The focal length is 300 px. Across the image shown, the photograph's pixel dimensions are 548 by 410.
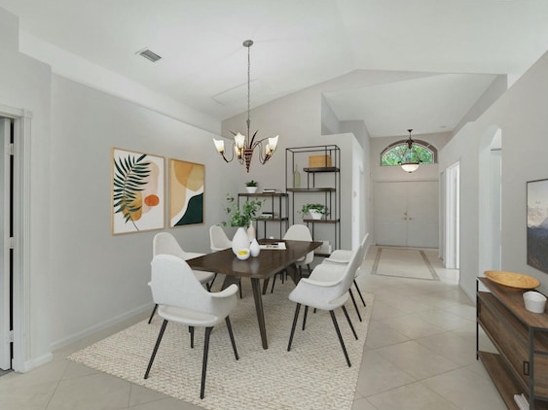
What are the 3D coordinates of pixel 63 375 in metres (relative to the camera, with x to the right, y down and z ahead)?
(-1.60, 1.30, 2.23)

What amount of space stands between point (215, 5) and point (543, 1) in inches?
110

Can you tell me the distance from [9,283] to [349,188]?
4.41 metres

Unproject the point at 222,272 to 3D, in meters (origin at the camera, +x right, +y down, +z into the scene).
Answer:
(-0.43, 0.56, 2.44)

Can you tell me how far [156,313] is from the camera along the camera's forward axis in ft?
11.5

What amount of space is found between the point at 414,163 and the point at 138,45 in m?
6.37

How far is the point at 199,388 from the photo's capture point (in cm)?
207

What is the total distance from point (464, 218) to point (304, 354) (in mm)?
3374

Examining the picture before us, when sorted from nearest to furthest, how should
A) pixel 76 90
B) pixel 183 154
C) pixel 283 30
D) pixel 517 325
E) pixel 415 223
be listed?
pixel 517 325 < pixel 76 90 < pixel 283 30 < pixel 183 154 < pixel 415 223

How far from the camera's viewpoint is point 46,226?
8.07 feet

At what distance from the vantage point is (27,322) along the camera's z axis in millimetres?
2325

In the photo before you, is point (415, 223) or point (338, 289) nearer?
point (338, 289)

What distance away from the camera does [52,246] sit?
2613mm

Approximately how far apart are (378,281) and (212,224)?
2.89 metres

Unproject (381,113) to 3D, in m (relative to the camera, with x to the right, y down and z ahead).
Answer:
(2.33, -2.01, 6.45)

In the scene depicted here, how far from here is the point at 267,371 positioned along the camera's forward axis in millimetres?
2260

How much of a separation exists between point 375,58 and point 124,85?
3377 mm

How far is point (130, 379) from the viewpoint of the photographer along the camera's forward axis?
7.11 feet

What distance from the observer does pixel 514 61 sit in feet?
11.0

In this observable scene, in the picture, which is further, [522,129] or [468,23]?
[468,23]

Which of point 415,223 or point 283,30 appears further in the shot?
point 415,223

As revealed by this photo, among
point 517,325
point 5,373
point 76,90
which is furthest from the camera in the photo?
point 76,90

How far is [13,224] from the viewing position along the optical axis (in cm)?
233
